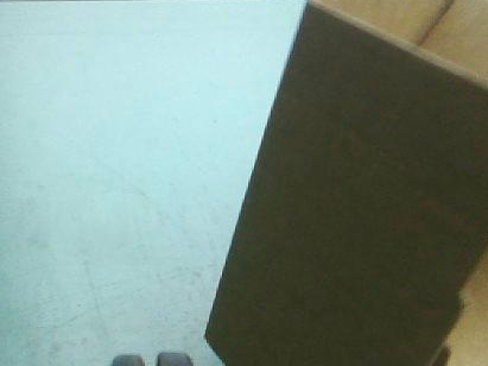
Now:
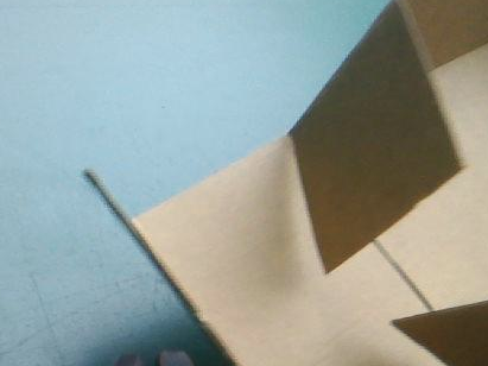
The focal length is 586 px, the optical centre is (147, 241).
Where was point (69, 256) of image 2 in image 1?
[119, 248]
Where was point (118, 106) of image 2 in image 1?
[174, 119]
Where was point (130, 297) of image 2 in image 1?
[169, 287]
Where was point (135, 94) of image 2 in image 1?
[191, 109]
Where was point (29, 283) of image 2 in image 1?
[82, 270]
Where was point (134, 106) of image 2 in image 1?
[189, 120]
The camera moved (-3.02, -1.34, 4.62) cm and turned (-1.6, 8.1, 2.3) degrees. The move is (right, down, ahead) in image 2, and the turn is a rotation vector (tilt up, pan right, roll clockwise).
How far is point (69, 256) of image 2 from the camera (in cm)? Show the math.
Same point in image 1: (119, 248)
Lens distortion: small
Without the rotation = (119, 248) rotated by (1.6, -8.1, -2.3) degrees = (35, 234)
Shift in x = 35 - 69 = -34 px
Pixels from centre = 35 - 147 = -112 px
Depth = (focal length * move right - pixels from centre * move ahead) / shift = (586 * (-3.02) - (-112) * 4.62) / (-34) = (-1769.72 - (-517.44)) / (-34) = -1252.28 / (-34) = 36.8 cm
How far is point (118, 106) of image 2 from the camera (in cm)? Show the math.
Same point in image 1: (174, 119)
Lens distortion: small
Without the rotation = (174, 119) rotated by (1.6, -8.1, -2.3) degrees = (86, 102)
Shift in x = 86 - 118 = -32 px
Pixels from centre = 86 - 147 = -61 px
Depth = (focal length * move right - pixels from centre * move ahead) / shift = (586 * (-3.02) - (-61) * 4.62) / (-32) = (-1769.72 - (-281.82)) / (-32) = -1487.9 / (-32) = 46.5 cm
